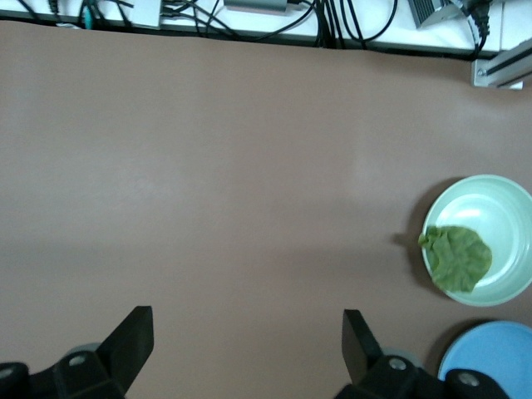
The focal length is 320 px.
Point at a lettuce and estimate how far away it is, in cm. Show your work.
Pixel: (455, 258)
Endpoints: (455, 226), (455, 293)
Size in the image = 293 - 226 = 67 px
Actual size: about 10.2 cm
Depth = focal length * actual size / size in the image = 320 * 10.2 / 67 = 48.7 cm
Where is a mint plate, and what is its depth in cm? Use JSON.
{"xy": [499, 208], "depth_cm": 50.1}
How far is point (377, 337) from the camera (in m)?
0.500
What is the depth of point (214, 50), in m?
0.476
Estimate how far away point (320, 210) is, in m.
0.491
